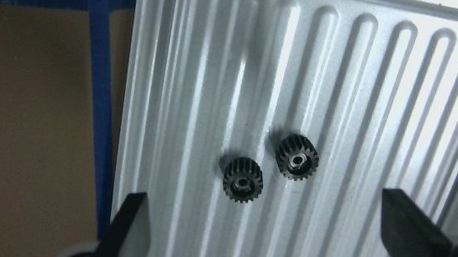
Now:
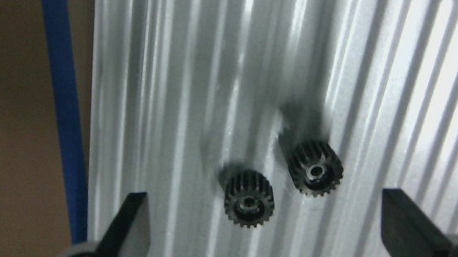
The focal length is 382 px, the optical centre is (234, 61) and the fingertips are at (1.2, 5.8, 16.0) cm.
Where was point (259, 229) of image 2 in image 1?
[249, 205]
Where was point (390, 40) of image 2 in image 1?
[361, 60]
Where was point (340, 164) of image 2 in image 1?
[316, 155]
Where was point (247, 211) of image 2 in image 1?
[241, 189]
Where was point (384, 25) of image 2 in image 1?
[356, 48]
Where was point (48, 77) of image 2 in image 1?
[90, 74]
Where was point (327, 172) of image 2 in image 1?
[306, 161]
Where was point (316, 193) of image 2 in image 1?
[296, 177]
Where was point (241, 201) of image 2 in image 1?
[236, 181]
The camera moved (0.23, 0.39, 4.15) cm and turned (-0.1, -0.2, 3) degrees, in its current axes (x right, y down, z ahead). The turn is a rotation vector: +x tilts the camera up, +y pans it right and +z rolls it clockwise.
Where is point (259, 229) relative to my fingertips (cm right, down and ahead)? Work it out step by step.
Match in image 1: (249, 205)
Lens distortion: small
Corrected for the turn = (249, 205) rotated by (0.1, 0.2, -3) degrees = (258, 203)
Parallax in y = 203 - 229 = -26 px
Pixels from centre = 203 - 61 = 142 px
Depth = (focal length * move down - pixels from centre * move ahead) / parallax = (382 * 0.39 - 142 * 4.15) / (-26) = (148.98 - 589.3) / (-26) = -440.32 / (-26) = 16.9 cm
Right of the camera = (x - centre x) * depth / focal length = (259 - 234) * 16.9 / 382 = 1.1 cm
Down from the camera = (y - centre y) * depth / focal length = (229 - 61) * 16.9 / 382 = 7.4 cm
From the fingertips = (right, down, depth) - fingertips = (1.1, 7.4, 16.9) - (1.2, 5.8, 16.0) = (-0.1, 1.6, 0.9) cm
Between the fingers? maybe
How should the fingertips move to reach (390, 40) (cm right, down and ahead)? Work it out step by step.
Match in image 1: (361, 60)
Lens distortion: small
Corrected for the turn = (361, 60) rotated by (0.1, 0.2, -3) degrees = (362, 53)
Parallax in x = 362 - 390 = -28 px
Pixels from centre = 362 - 234 = 128 px
Depth = (focal length * move right - pixels from centre * move ahead) / parallax = (382 * 0.23 - 128 * 4.15) / (-28) = (87.86 - 531.2) / (-28) = -443.34 / (-28) = 15.8 cm
Right of the camera = (x - centre x) * depth / focal length = (390 - 234) * 15.8 / 382 = 6.5 cm
Down from the camera = (y - centre y) * depth / focal length = (40 - 61) * 15.8 / 382 = -0.9 cm
From the fingertips = (right, down, depth) - fingertips = (6.5, -0.9, 15.8) - (1.2, 5.8, 16.0) = (5.3, -6.7, -0.2) cm
Between the fingers? no
